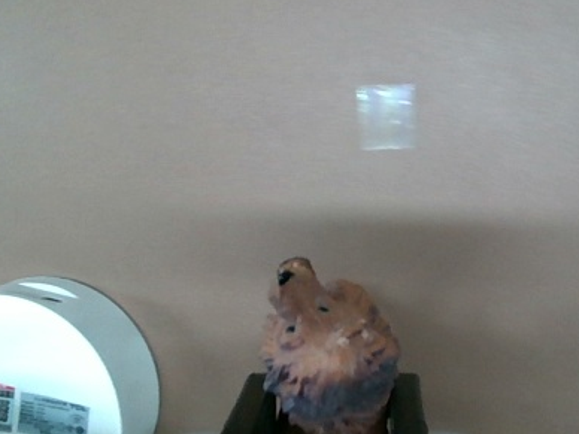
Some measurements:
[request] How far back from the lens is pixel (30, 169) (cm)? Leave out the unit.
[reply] 30.7
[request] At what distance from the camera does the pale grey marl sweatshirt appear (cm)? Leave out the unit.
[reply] Not visible
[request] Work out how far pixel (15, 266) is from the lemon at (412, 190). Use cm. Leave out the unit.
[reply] No lemon in this image
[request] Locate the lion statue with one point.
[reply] (329, 348)
